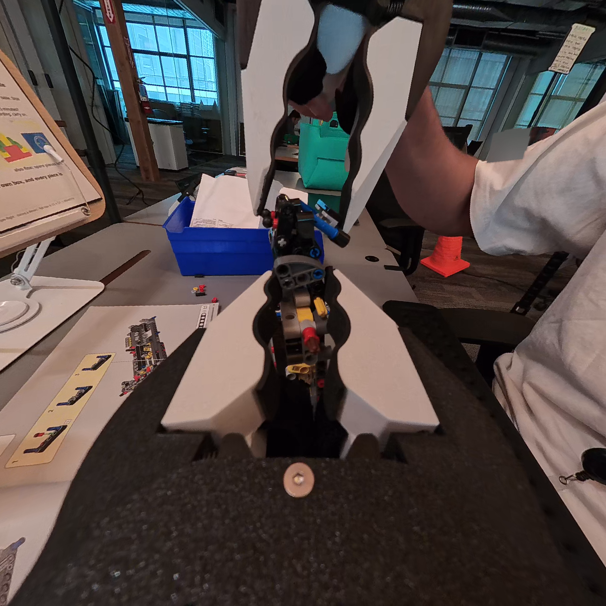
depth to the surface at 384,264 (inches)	25
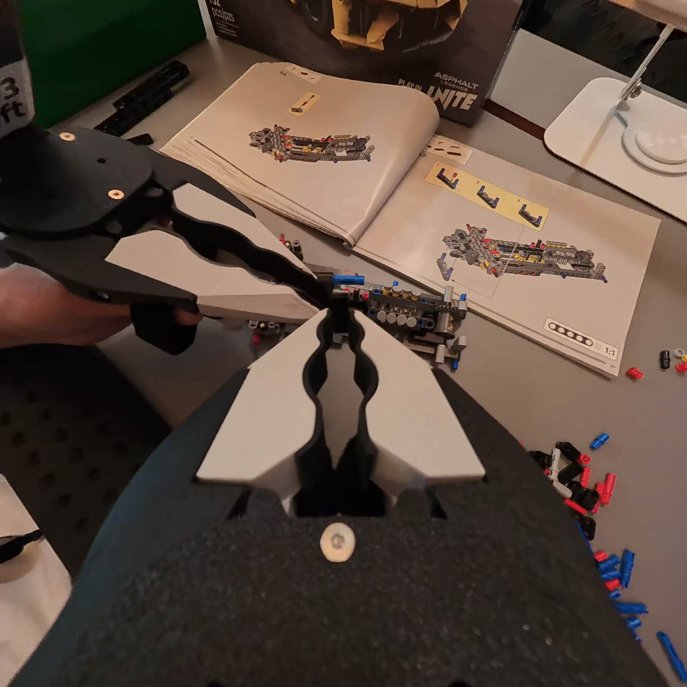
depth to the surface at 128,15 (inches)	13
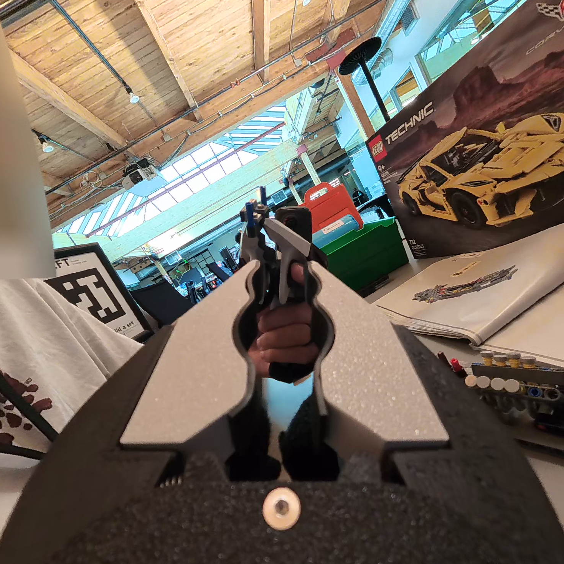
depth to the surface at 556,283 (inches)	12
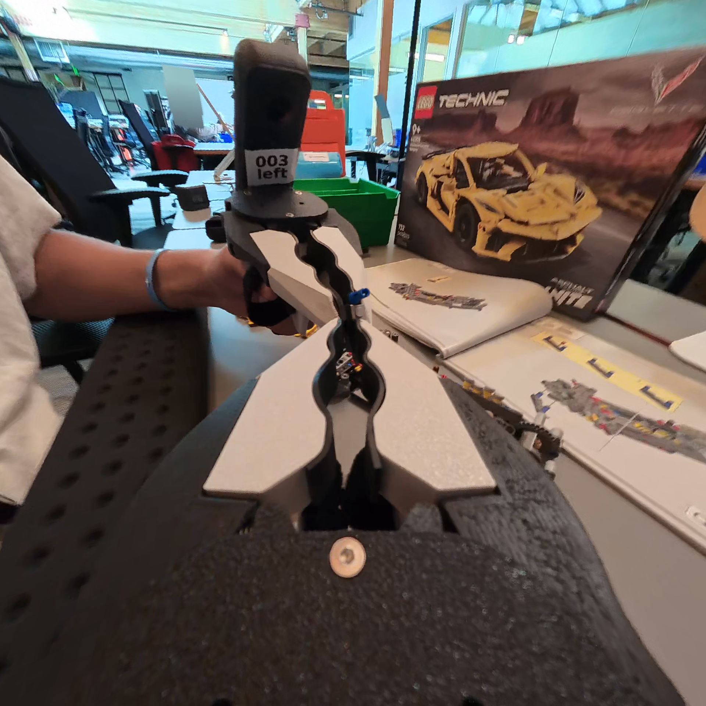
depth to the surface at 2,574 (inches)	6
